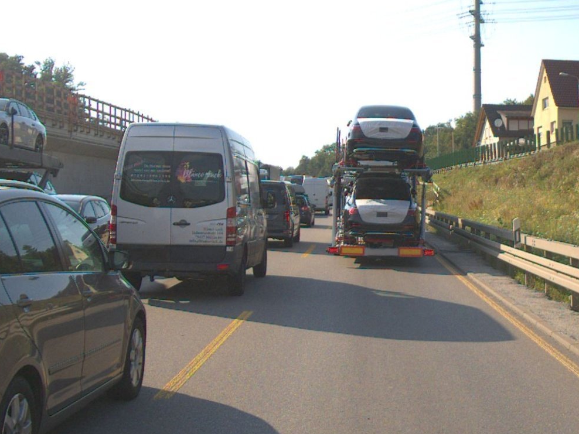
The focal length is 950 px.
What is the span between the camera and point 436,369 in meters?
8.89

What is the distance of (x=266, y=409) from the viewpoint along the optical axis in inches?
277

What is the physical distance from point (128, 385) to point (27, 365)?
201 centimetres

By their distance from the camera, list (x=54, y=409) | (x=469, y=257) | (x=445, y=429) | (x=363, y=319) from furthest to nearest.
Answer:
(x=469, y=257) > (x=363, y=319) > (x=445, y=429) > (x=54, y=409)

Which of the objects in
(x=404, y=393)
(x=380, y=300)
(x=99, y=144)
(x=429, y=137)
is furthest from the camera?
(x=99, y=144)

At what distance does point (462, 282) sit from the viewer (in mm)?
18486

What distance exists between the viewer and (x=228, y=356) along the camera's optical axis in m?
9.62

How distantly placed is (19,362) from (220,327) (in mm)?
6782

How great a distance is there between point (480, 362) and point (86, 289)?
4.54 m

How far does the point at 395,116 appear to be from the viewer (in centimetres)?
2189

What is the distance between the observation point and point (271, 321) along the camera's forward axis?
12.4 m

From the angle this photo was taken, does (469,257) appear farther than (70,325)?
Yes

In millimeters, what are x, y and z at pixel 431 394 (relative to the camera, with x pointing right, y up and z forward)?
(1164, -1387, 7703)

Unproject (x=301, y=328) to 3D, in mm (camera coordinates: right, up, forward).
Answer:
(154, -1312, 11742)

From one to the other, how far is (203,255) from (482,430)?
8163 millimetres

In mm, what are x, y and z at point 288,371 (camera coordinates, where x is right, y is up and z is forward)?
(-6, -1372, 8901)

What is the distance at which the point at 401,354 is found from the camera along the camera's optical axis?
9877 mm

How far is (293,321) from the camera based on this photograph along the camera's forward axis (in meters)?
12.3

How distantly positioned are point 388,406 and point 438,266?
15.5 metres

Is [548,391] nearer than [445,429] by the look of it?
No

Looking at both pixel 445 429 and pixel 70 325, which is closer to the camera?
pixel 70 325

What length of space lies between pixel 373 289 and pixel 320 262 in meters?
6.59

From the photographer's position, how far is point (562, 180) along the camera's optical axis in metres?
51.7
